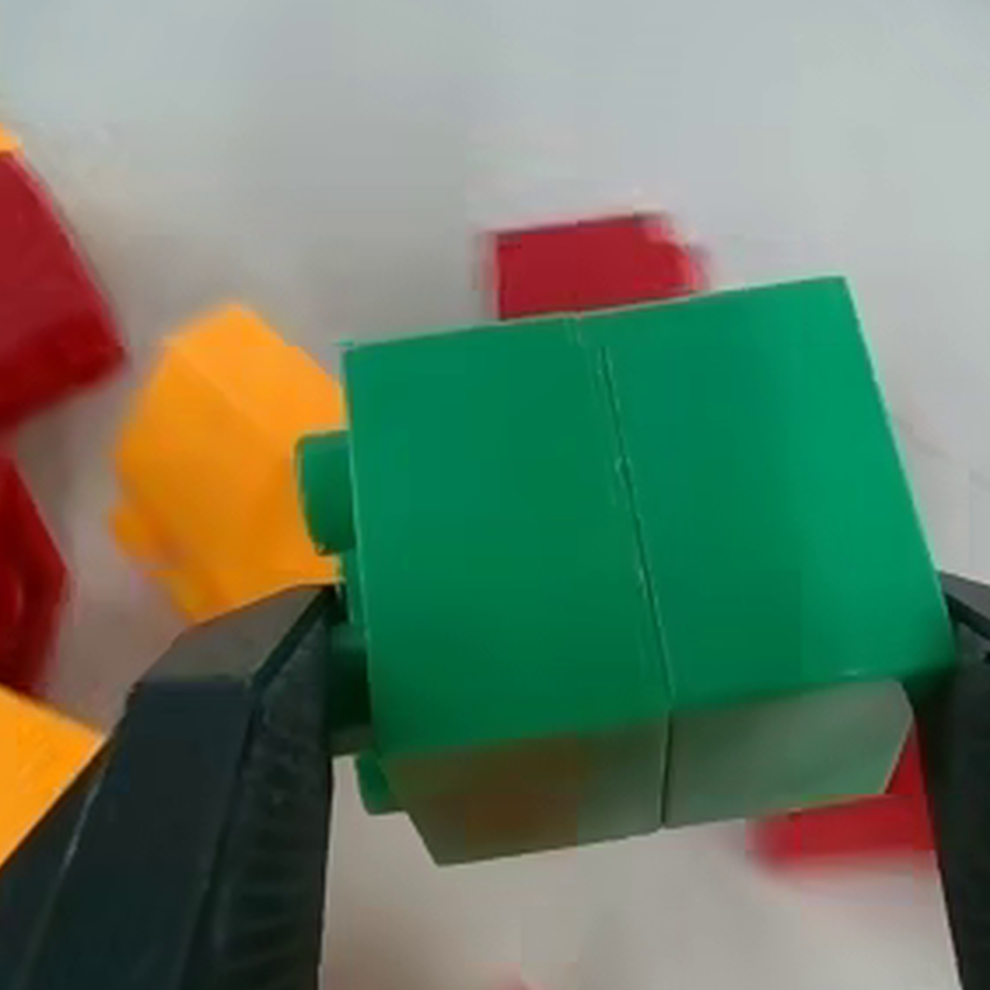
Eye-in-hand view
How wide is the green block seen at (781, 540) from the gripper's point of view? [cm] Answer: The real-world width of the green block seen at (781, 540) is close to 1.9 cm.
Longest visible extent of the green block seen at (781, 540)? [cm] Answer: The estimate for the length of the green block seen at (781, 540) is 4.0 cm.
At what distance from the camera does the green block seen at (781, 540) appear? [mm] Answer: From where the picture was taken, the green block seen at (781, 540) is about 95 mm away.
